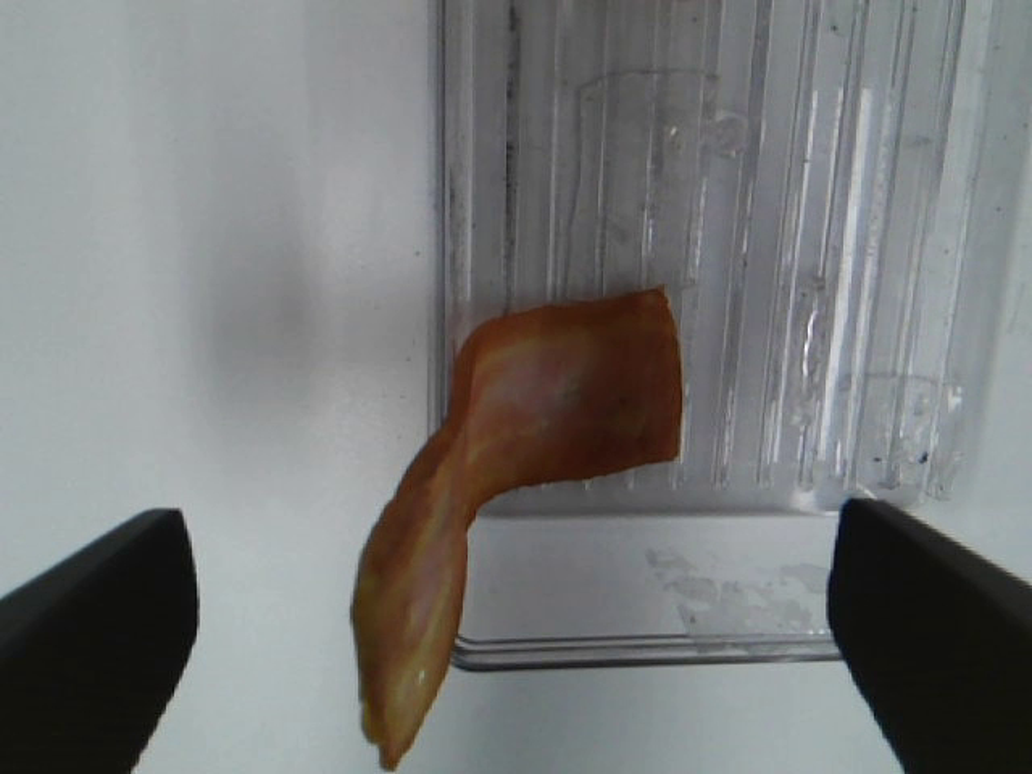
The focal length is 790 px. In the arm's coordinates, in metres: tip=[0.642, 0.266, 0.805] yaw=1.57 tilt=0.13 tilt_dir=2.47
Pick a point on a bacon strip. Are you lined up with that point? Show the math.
Bacon strip: at (531, 420)
Going straight down, the gripper lands at: (486, 426)
Error right in the image ≈ 0.011 m
Error up in the image ≈ -0.002 m
Image right, in the arm's axes = (cos(yaw), sin(yaw)) = (cos(1.57), sin(1.57)) = (0.001, 1.000)
Image up, in the arm's axes = (-sin(yaw), cos(yaw)) = (-1.000, 0.001)
Move = error right · image right + error up · image up = 0.011 · (0.001, 1.000) + (-0.002) · (-1.000, 0.001) = (0.002, 0.011) m
Goal = tip + move = (0.642, 0.266) + (0.002, 0.011) = (0.644, 0.277) m
Length of the move = √(0.002² + 0.011²) = 0.011 m
Lined up (within 0.02 m)? 0.011 < 0.02, so yes
